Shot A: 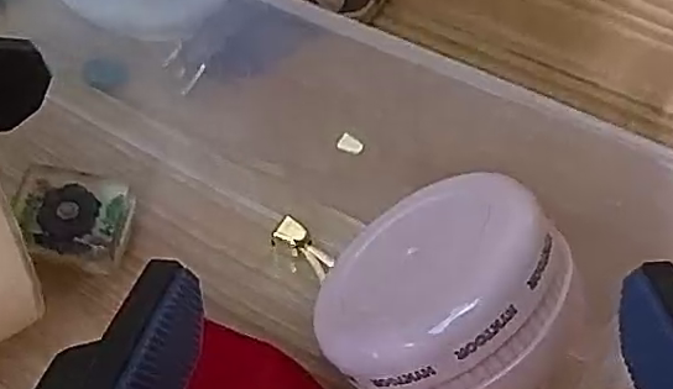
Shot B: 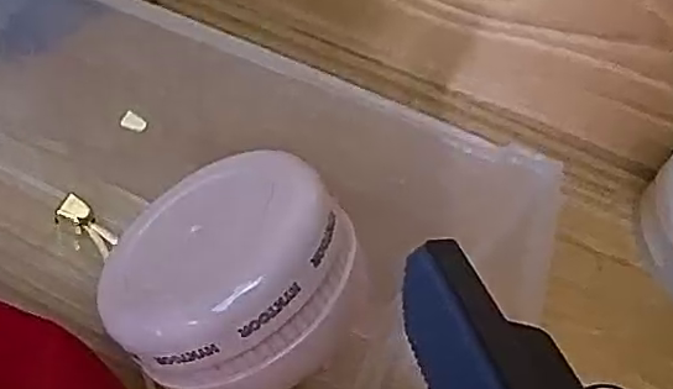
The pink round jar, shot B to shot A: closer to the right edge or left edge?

right edge

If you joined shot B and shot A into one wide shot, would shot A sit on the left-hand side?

yes

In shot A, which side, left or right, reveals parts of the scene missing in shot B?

left

